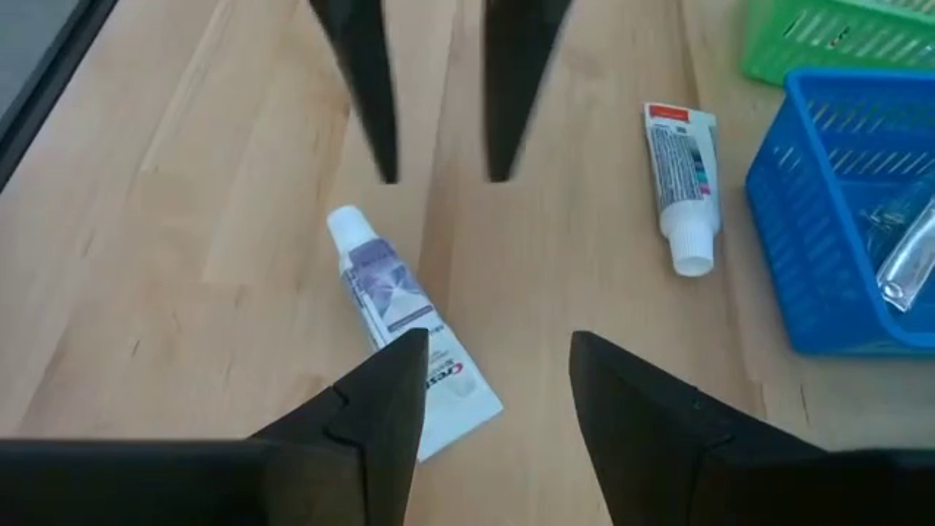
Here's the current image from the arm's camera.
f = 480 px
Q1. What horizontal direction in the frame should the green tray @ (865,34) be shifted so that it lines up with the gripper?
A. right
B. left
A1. B

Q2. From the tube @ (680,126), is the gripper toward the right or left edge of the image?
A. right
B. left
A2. B

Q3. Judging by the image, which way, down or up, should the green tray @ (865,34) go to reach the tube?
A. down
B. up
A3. A

